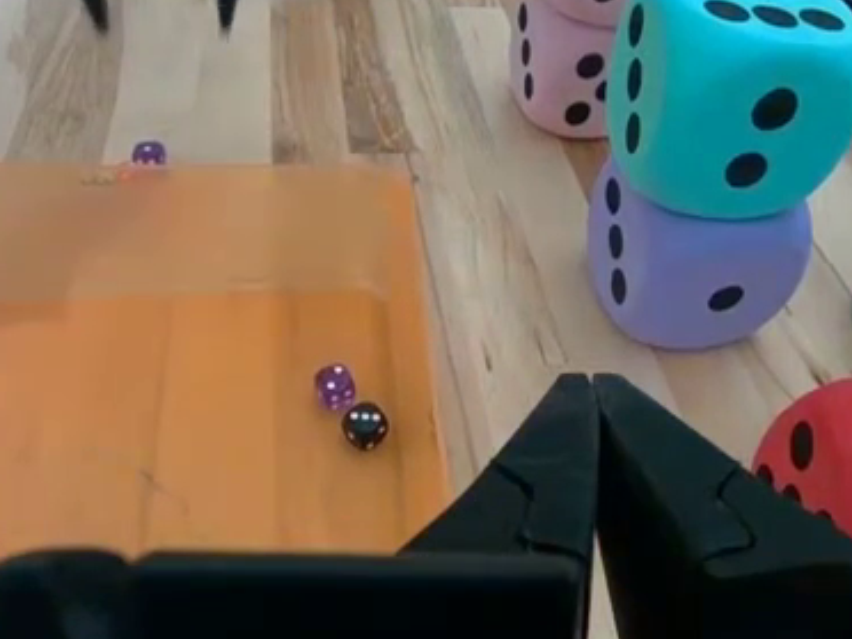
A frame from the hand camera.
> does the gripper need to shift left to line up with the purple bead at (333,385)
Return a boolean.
true
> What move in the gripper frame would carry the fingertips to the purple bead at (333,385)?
left 3.5 inches, down 3.8 inches, forward 7.0 inches
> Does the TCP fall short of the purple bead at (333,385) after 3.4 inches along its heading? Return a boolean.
true
